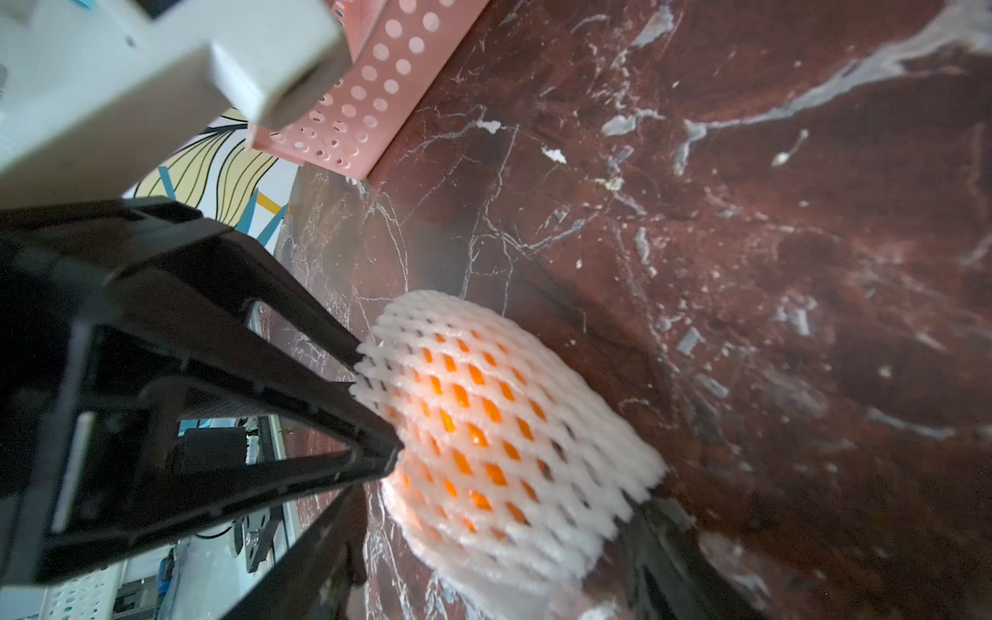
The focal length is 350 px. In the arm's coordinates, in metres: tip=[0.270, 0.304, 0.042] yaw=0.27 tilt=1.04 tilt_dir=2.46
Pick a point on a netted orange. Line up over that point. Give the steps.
Netted orange: at (483, 430)
Going straight down, the gripper lands at: (489, 504)
Error right in the picture ~ 0.002 m
Error up in the picture ~ 0.018 m
Picture right, in the arm's axes = (cos(yaw), sin(yaw)) = (cos(0.27), sin(0.27)) = (0.964, 0.267)
Picture up, in the arm's axes = (-sin(yaw), cos(yaw)) = (-0.267, 0.964)
Move = error right * picture right + error up * picture up = 0.002 * (0.964, 0.267) + 0.018 * (-0.267, 0.964) = (-0.003, 0.018) m
Target = tip + move = (0.270, 0.304) + (-0.003, 0.018) = (0.267, 0.322) m
Distance to move = sqrt((-0.003)**2 + 0.018**2) = 0.018 m
Lined up already (within 0.02 m)? 0.018 < 0.02, so yes
